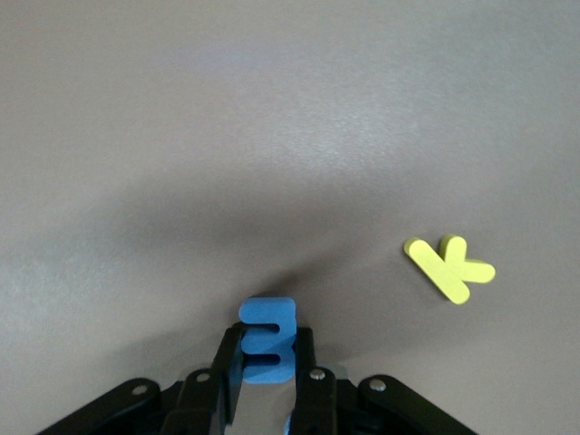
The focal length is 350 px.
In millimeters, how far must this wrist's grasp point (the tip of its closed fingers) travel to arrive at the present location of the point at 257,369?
16

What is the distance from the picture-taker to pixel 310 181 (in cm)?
14.7

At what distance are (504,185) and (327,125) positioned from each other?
78 mm

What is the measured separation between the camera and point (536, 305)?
0.151 meters

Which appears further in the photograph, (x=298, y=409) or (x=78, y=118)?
(x=78, y=118)

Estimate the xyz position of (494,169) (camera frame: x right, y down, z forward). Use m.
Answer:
(0.084, -0.021, 0.145)

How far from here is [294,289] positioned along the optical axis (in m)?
0.153

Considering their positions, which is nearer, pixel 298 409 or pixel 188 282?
pixel 298 409

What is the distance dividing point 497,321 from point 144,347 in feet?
0.516

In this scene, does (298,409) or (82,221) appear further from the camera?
(82,221)

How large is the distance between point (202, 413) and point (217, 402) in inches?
0.57

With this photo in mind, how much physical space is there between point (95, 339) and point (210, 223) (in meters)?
0.076

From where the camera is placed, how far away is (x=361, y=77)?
14.2 cm

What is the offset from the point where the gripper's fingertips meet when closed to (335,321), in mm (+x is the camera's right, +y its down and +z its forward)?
(30, -15, -10)

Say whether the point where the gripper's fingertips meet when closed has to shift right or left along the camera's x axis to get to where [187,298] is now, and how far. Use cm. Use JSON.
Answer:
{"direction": "left", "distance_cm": 3.5}

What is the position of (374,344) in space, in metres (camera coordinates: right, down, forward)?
(0.037, 0.056, 0.155)

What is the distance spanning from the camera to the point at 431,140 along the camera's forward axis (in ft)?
0.473

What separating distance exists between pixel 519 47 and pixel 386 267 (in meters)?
0.104

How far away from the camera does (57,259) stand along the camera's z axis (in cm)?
15.3

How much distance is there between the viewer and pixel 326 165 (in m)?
0.146

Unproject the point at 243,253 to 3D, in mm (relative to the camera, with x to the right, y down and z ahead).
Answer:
(-21, 15, 151)

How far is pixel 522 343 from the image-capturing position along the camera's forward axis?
0.502 feet

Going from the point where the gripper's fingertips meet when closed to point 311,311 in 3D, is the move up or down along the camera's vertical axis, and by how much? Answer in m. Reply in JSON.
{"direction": "up", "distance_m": 0.019}

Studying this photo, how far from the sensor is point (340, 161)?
14.6 centimetres

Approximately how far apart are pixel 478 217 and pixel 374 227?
44mm
